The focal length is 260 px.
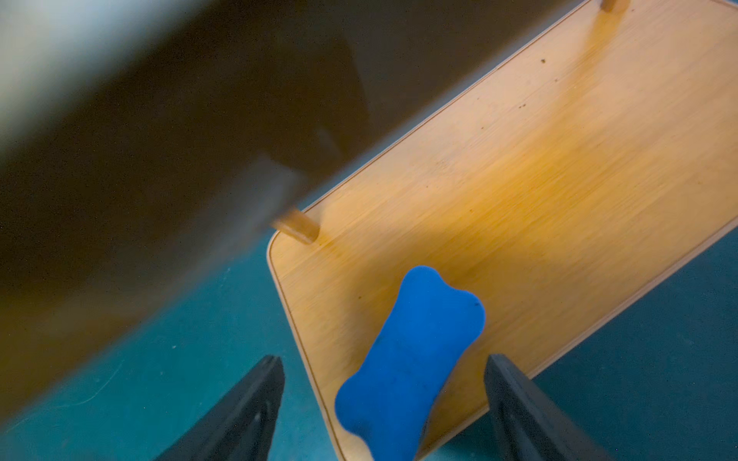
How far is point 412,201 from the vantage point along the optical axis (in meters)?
0.161

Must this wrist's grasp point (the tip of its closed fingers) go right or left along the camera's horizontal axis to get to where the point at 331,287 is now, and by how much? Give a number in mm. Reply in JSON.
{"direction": "left", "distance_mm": 30}

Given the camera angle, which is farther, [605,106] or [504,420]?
[605,106]

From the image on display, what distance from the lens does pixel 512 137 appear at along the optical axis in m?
0.158

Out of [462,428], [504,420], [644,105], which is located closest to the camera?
[504,420]

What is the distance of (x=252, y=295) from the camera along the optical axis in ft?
0.564

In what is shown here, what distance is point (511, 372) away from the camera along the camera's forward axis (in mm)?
81

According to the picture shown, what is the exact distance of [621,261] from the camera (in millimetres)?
122

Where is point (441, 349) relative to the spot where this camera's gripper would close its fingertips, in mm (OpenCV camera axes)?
(22, -5, 9)

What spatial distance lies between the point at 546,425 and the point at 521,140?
140 millimetres

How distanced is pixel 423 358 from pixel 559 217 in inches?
3.90

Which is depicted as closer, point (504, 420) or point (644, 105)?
point (504, 420)

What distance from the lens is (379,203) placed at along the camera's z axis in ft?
0.544

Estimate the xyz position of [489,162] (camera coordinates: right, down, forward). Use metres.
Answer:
(0.070, -0.036, 0.156)

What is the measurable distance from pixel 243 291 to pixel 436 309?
0.132 m

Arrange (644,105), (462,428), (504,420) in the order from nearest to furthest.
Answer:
(504,420) < (462,428) < (644,105)

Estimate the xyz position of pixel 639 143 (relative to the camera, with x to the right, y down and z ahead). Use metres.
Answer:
(0.142, -0.041, 0.137)

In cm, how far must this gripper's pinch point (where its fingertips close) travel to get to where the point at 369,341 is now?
4.5

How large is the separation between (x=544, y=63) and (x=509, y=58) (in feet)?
0.072

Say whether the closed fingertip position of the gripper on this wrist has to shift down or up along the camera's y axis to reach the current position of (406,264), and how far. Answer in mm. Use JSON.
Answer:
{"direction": "up", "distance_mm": 31}

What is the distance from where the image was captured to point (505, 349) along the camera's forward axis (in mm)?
122

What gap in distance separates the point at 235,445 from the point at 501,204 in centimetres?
14.9

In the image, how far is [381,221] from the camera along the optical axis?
16.1 cm

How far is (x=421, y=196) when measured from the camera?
0.160 meters

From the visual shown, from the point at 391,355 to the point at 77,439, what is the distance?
0.737ft

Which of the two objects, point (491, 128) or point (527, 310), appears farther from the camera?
point (491, 128)

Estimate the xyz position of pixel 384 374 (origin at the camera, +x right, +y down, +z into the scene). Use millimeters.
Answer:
(4, 56, 105)
